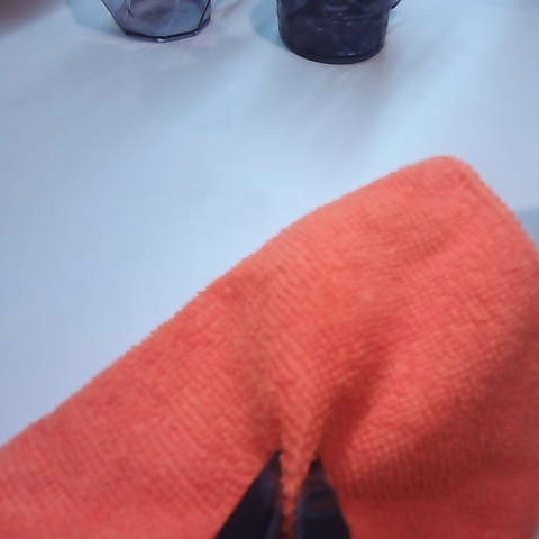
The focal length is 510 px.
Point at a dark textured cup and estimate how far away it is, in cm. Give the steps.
Position in the image: (325, 30)
Endpoints: (280, 32), (385, 32)
Apparent size = 385 - 280 = 105 px
Real size ≈ 6.8 cm
Depth = focal length × real size / apparent size = 510 × 6.8 / 105 = 33.0 cm
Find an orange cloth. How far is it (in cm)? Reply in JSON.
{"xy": [376, 343], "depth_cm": 12.0}
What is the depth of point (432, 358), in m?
0.121
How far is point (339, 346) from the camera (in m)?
0.115
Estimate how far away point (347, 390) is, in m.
0.113
